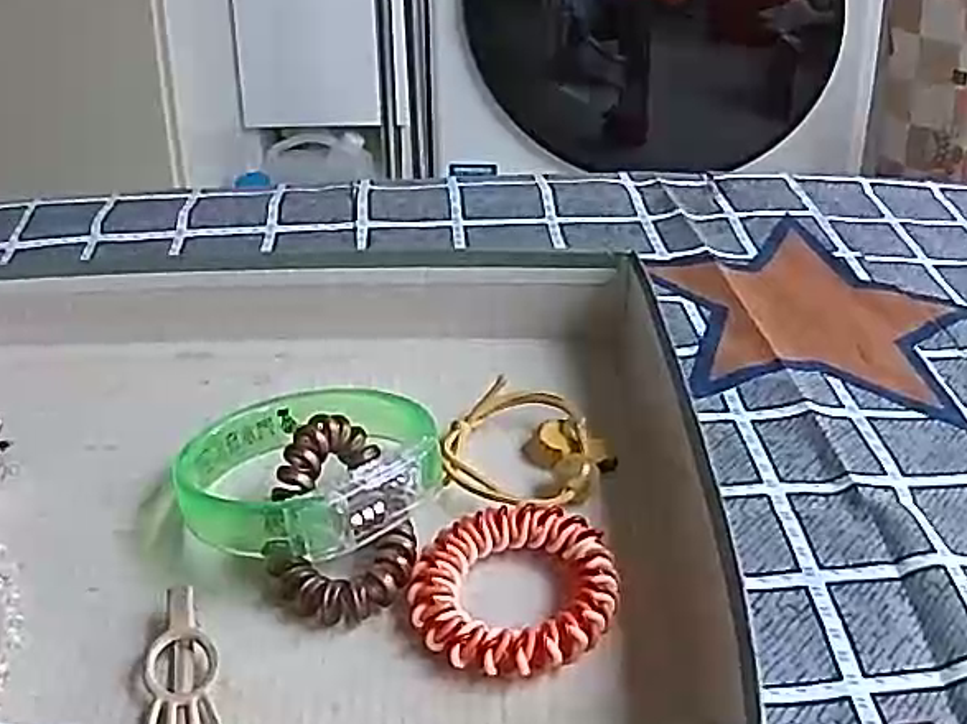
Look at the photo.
Question: width of the orange coil at <488, 649>?
Answer: 5.2 cm

Question: Please report the distance between the lens and the orange coil at <488, 649>.
Answer: 23.7 cm

